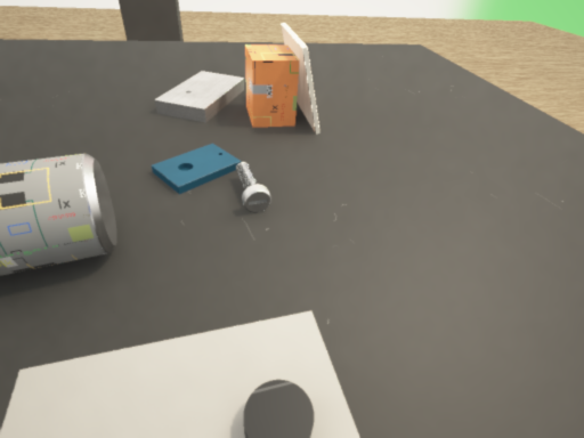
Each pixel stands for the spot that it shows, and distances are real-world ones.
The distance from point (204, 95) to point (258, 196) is 218 millimetres.
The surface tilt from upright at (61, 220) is 24°.
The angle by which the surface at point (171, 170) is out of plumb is 90°.
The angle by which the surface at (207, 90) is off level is 0°.
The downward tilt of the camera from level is 40°.
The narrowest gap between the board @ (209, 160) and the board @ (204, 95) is 66 millimetres.
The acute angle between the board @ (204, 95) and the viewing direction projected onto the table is 13°.
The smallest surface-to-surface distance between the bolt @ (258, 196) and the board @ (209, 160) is 13 millimetres.
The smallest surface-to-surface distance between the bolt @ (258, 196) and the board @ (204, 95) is 125 millimetres.
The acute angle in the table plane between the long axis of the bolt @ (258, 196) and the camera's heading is 23°.
